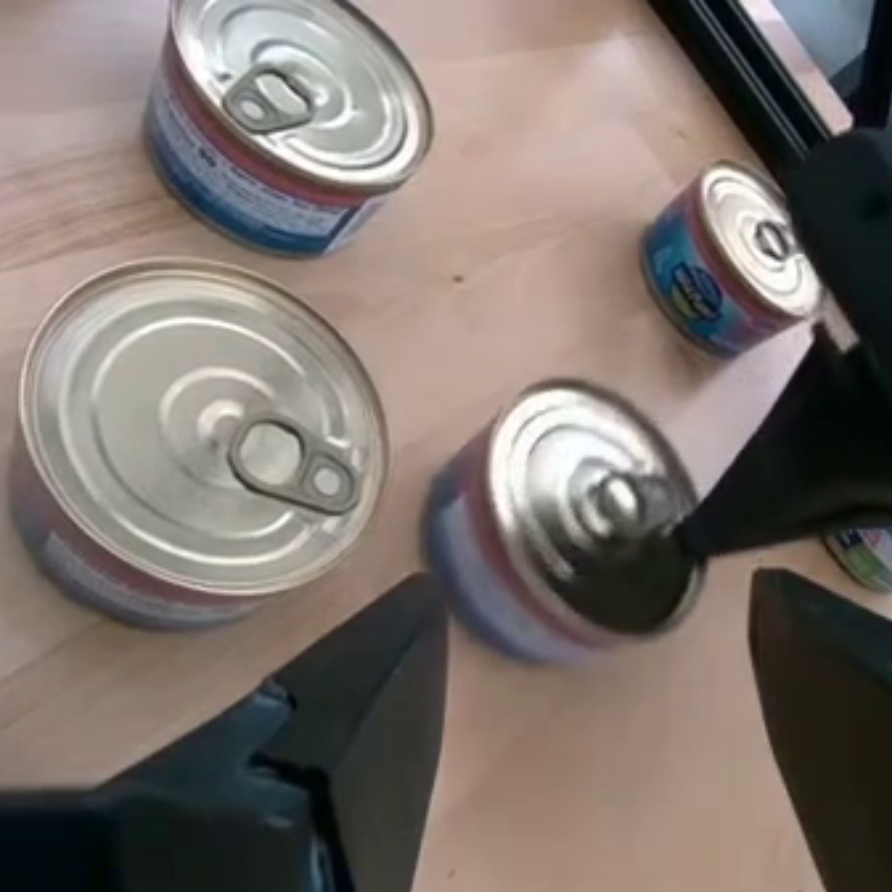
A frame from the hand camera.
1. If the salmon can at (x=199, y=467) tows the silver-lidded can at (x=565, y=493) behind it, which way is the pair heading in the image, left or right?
left
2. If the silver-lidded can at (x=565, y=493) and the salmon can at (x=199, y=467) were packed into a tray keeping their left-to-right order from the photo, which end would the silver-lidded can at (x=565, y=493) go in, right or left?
right
